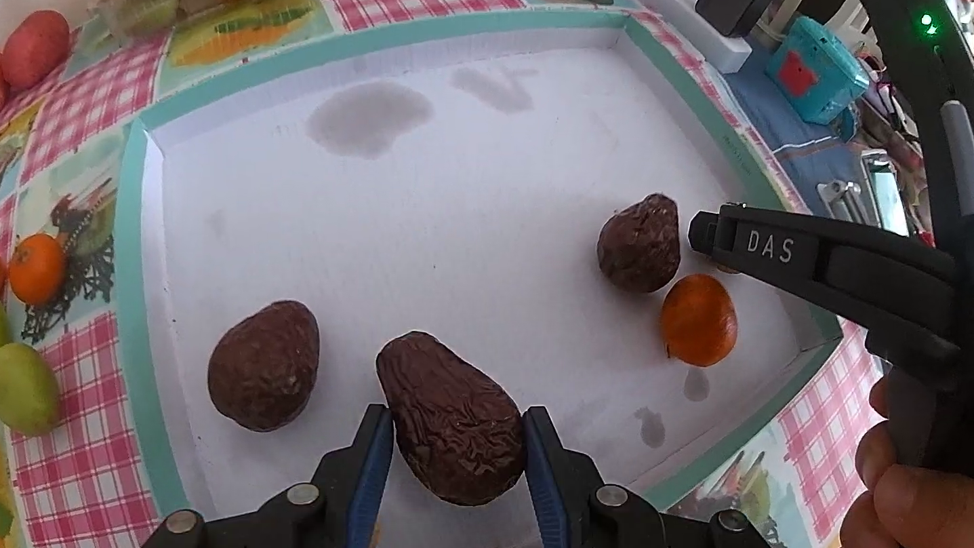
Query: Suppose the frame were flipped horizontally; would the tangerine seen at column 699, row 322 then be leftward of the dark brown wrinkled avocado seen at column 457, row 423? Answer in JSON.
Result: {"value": "yes"}
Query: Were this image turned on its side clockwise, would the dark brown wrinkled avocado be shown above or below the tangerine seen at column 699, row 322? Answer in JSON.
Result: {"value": "above"}
